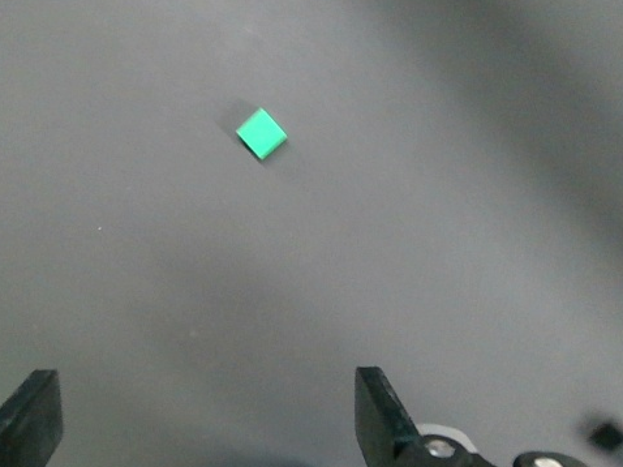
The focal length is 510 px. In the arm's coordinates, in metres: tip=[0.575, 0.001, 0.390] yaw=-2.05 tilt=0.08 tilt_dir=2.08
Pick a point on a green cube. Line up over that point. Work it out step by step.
Green cube: at (263, 133)
Going straight down, the gripper lands at: (247, 212)
Gap right in the image ≈ 0.020 m
Gap up in the image ≈ 0.085 m
Image right, in the arm's axes = (cos(yaw), sin(yaw)) = (cos(-2.05), sin(-2.05)) = (-0.461, -0.887)
Image up, in the arm's axes = (-sin(yaw), cos(yaw)) = (0.887, -0.461)
Move = gap right × image right + gap up × image up = 0.020 × (-0.461, -0.887) + 0.085 × (0.887, -0.461) = (0.066, -0.057) m
Goal = tip + move = (0.575, 0.001) + (0.066, -0.057) = (0.641, -0.056) m
Distance to move = √(0.066² + (-0.057)²) = 0.087 m
Lined up already (within 0.02 m)? 0.087 ≥ 0.02, so no
